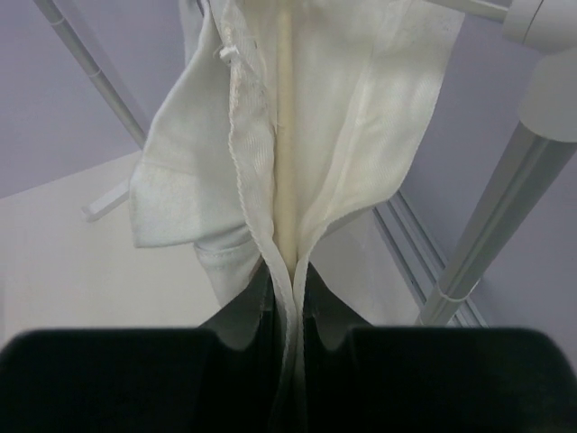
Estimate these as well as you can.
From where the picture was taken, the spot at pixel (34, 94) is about 62.9 centimeters away.
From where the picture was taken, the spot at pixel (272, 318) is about 9.7 centimeters away.
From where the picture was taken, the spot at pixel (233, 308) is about 9.2 centimeters away.
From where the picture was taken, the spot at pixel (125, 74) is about 65.8 centimeters away.
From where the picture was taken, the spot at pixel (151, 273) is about 64.5 centimeters away.
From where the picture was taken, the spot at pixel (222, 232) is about 15.3 centimeters away.
